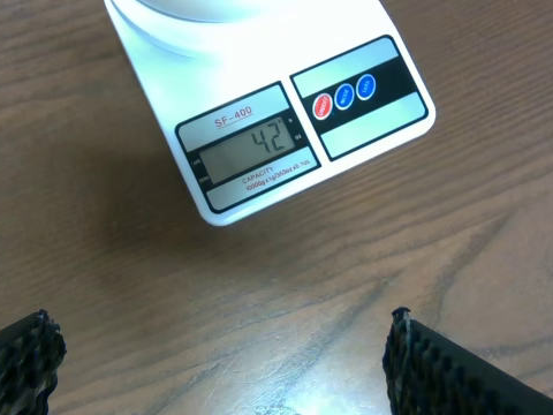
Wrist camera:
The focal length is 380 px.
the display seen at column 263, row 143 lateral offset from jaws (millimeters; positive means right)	21
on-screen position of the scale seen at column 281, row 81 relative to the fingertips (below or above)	above
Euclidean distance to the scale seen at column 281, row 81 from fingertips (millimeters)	164
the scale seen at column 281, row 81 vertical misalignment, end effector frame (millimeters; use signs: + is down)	-43
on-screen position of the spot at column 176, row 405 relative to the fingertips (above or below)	below
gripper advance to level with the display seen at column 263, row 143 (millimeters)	136
